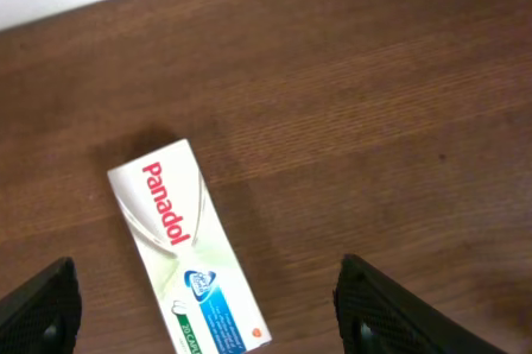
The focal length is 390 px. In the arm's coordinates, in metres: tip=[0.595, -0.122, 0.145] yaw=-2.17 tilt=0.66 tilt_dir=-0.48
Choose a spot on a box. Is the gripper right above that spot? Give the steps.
Box: at (201, 288)
Going straight down, the gripper lands at: (230, 243)
Error right in the picture ≈ -0.016 m
Error up in the picture ≈ -0.024 m
Picture right, in the arm's axes = (cos(yaw), sin(yaw)) = (cos(-2.17), sin(-2.17)) = (-0.564, -0.826)
Picture up, in the arm's axes = (-sin(yaw), cos(yaw)) = (0.826, -0.564)
Move = error right × picture right + error up × picture up = -0.016 × (-0.564, -0.826) + (-0.024) × (0.826, -0.564) = (-0.011, 0.027) m
Goal = tip + move = (0.595, -0.122) + (-0.011, 0.027) = (0.584, -0.095) m
Length of the move = √((-0.011)² + 0.027²) = 0.029 m
Lined up (within 0.02 m)? 0.029 ≥ 0.02, so no
